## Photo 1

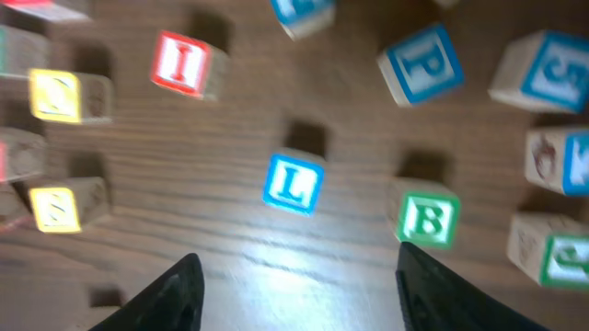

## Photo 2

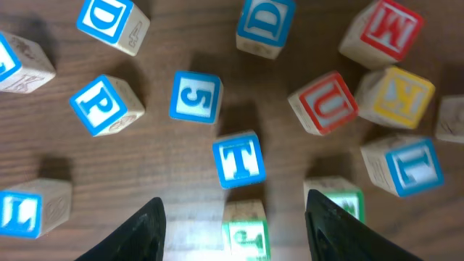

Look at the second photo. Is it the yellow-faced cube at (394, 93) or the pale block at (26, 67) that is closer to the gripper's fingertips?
The yellow-faced cube.
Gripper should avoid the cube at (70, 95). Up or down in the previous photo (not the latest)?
Down.
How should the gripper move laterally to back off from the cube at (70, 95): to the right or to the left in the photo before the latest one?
Right.
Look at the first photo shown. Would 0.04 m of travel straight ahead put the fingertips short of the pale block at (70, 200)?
Yep.
